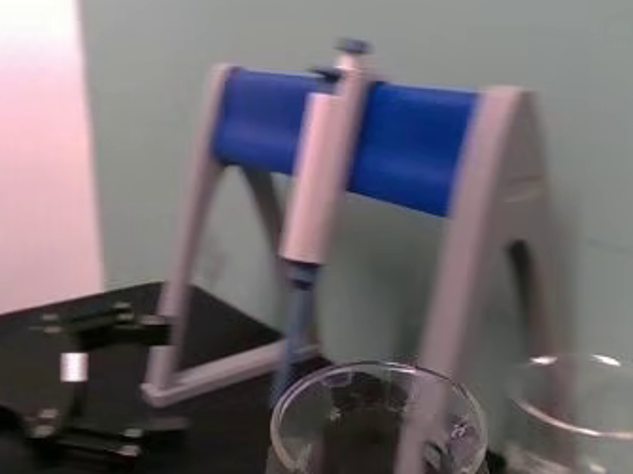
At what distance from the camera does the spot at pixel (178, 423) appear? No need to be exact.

381 mm

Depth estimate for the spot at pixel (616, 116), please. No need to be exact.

421 mm

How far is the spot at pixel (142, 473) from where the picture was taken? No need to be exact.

517 mm

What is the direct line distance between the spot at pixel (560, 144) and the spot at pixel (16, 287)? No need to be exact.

874 mm

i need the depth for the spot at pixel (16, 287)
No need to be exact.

1091 mm

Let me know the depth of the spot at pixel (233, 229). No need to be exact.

807 mm

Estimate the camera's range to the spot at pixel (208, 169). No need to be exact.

584 mm

